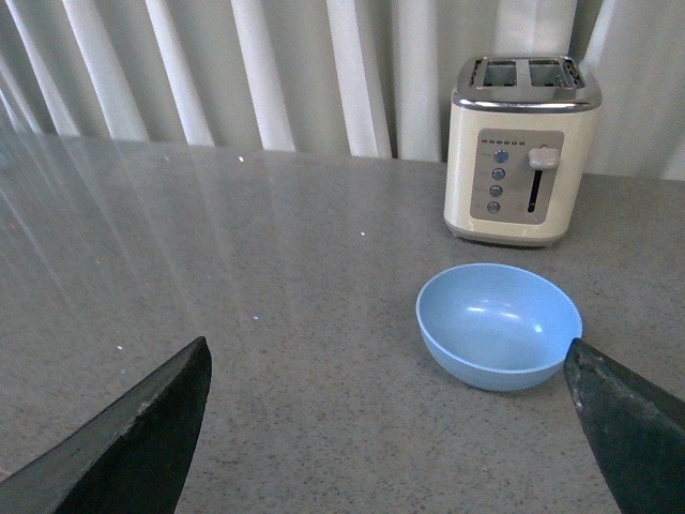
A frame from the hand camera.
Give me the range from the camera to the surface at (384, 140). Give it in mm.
It's 768 mm away.
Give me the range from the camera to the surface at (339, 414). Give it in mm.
It's 357 mm away.
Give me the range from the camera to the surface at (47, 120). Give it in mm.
It's 1012 mm away.
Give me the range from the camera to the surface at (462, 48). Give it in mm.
It's 642 mm away.
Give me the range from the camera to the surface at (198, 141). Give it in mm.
It's 891 mm away.
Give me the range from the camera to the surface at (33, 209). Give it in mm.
It's 767 mm away.
